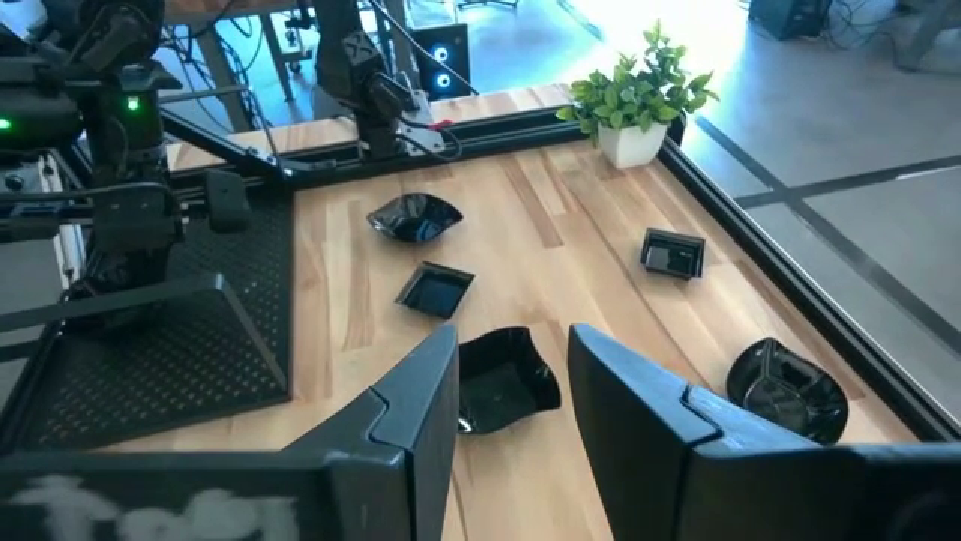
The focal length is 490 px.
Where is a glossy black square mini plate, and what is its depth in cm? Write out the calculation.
Pixel: (431, 293)
Edge pixels: (410, 279), (461, 298)
Span in pixels = sqrt((461 - 410)^2 + (298 - 279)^2) = 54 px
True span: about 5.8 cm
Distance from the camera = focal length * true span / span in pixels = 490 * 5.8 / 54 = 52.6 cm
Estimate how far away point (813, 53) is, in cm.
283.1
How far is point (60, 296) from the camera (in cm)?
53.7
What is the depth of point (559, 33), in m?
3.210
